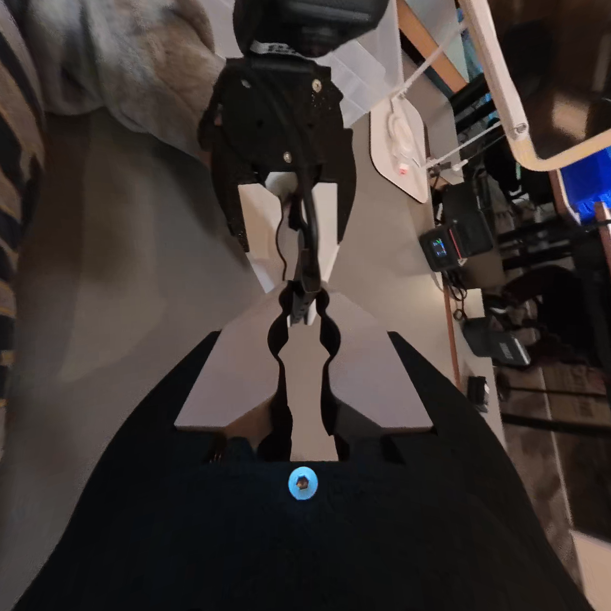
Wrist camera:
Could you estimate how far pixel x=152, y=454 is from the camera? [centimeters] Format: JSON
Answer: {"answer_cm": 5.9}
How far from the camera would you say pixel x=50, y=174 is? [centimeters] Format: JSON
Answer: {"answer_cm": 18.3}
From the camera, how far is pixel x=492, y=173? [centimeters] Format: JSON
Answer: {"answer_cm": 208.5}
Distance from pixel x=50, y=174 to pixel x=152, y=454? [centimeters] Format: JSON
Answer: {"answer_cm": 23.1}
